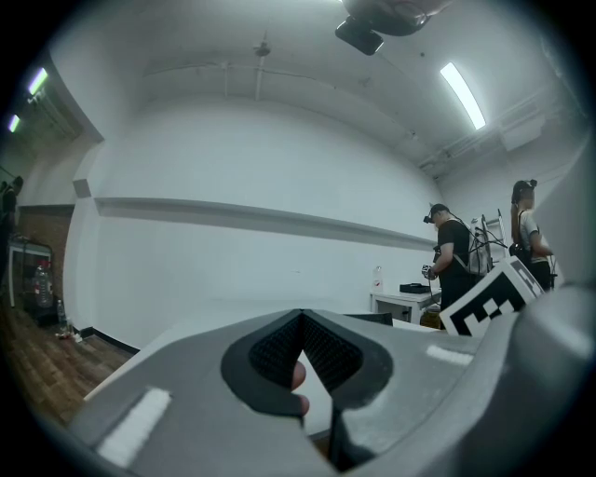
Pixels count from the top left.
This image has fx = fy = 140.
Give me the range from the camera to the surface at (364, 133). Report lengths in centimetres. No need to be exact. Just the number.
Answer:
169
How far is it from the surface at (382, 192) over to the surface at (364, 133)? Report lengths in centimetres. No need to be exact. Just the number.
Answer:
101
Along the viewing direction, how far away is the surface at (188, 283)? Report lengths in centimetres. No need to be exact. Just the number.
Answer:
87
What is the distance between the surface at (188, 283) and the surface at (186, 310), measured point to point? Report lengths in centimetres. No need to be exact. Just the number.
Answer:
21
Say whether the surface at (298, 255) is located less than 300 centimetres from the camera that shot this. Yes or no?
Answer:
Yes
